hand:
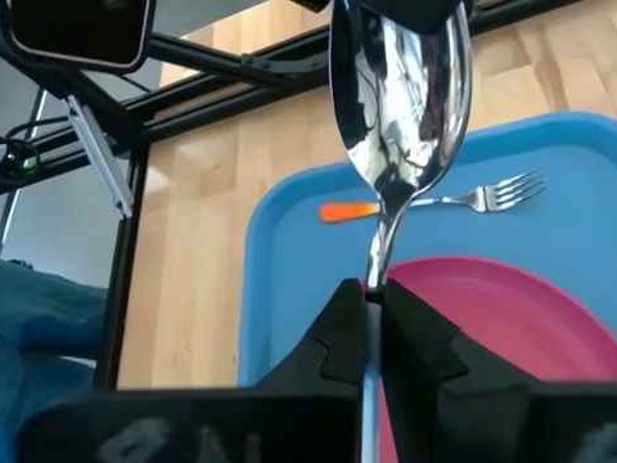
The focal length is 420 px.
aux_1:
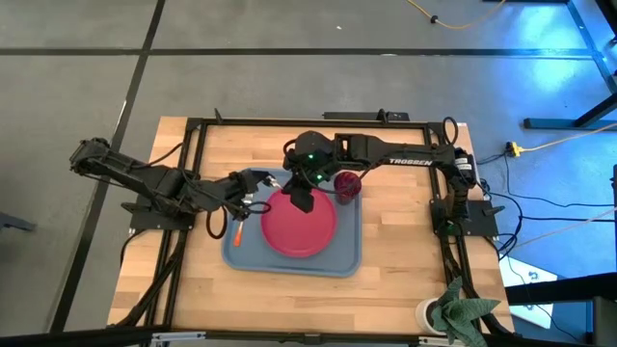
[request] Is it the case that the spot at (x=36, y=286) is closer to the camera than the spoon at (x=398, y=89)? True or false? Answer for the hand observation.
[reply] false
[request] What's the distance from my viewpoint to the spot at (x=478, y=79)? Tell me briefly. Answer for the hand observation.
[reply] Close to 15.9 in.
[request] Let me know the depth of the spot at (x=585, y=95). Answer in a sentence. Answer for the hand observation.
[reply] I'd estimate 13.9 in.
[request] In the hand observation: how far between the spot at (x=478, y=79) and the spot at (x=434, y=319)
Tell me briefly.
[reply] Best guess: 15.5 in.
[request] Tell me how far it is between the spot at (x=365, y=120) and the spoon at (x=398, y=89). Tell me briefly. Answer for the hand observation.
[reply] Straight line: 0.4 in.
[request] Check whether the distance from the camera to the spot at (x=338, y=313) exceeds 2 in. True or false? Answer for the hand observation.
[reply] true
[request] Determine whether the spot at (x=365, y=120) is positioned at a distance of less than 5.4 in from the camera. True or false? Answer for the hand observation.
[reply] true
